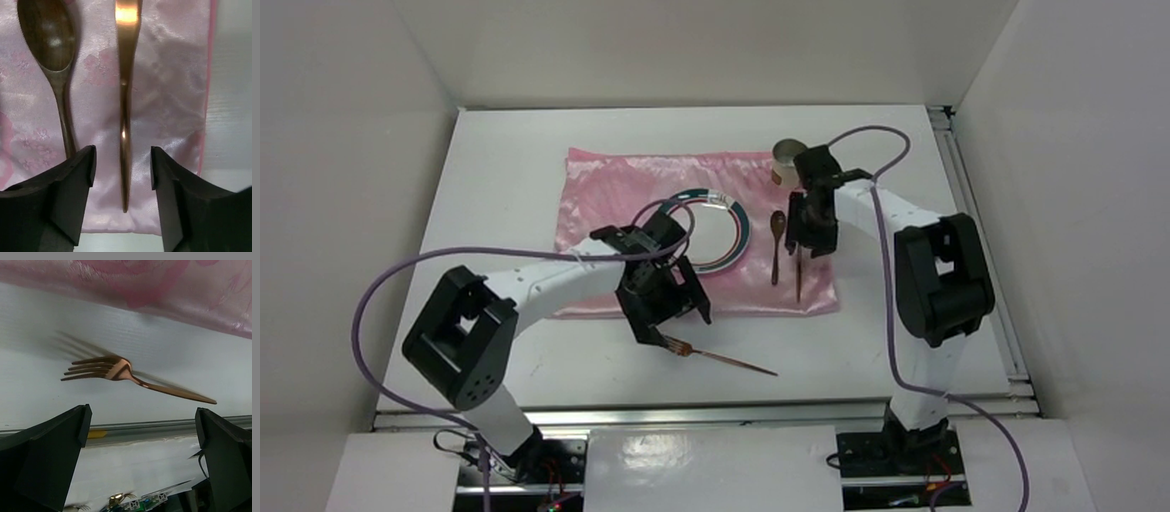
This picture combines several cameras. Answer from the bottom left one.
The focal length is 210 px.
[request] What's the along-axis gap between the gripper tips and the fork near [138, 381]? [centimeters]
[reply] 4.7cm
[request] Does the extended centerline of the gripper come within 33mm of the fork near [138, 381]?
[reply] Yes
